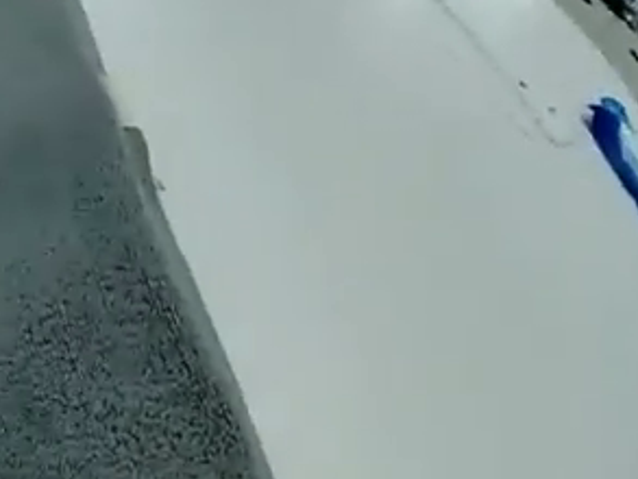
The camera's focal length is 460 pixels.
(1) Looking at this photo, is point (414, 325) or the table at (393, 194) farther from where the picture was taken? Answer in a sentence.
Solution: In terms of distance to the camera, between point (414, 325) and the table at (393, 194) the larger belongs to the table at (393, 194).
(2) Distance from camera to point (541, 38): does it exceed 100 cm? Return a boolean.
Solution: false
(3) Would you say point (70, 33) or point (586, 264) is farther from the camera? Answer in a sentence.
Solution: In terms of distance to the camera, between point (70, 33) and point (586, 264) the larger belongs to point (586, 264).
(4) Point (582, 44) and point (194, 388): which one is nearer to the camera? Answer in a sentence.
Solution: In this photo, of point (582, 44) and point (194, 388), the one closer to the camera is point (194, 388).
